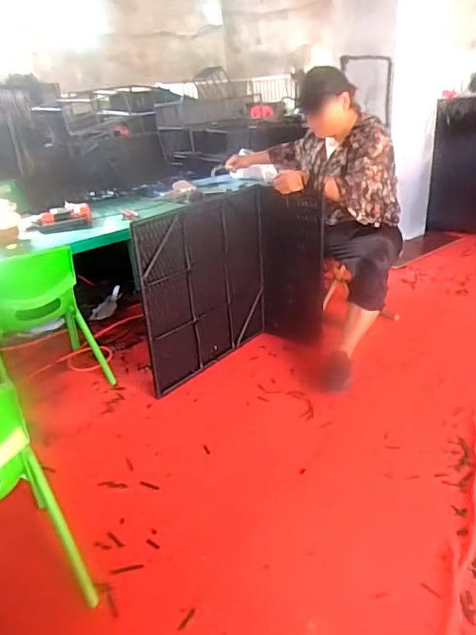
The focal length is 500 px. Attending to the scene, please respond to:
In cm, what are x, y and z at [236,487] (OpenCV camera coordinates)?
(-0.5, 46.4, 137.0)

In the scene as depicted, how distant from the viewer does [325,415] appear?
5.315ft

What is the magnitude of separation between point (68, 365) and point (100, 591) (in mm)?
1036

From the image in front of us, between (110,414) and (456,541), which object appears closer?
(456,541)

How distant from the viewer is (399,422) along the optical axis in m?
1.545

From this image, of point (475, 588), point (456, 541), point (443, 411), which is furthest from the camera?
point (443, 411)

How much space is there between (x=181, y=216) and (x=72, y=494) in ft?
2.958

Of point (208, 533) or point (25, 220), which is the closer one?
point (208, 533)

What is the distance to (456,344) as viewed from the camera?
193.2 centimetres

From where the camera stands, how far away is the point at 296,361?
77.69 inches

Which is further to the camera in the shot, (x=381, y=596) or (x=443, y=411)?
(x=443, y=411)

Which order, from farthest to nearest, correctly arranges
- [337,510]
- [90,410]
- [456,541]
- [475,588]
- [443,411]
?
[90,410] → [443,411] → [337,510] → [456,541] → [475,588]

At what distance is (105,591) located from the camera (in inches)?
42.82

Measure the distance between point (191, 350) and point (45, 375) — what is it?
22.85 inches

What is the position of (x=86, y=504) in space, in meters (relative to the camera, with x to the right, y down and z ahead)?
(-0.402, 0.496, 1.331)

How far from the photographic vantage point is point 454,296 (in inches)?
92.91

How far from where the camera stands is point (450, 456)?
1403mm

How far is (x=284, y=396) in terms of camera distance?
1742 mm

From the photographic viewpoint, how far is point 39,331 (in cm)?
223.9

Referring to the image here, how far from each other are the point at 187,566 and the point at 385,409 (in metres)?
0.798

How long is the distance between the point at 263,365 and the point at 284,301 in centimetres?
32.4

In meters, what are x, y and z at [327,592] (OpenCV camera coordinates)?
(0.188, 0.580, 1.060)

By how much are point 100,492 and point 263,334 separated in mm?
989
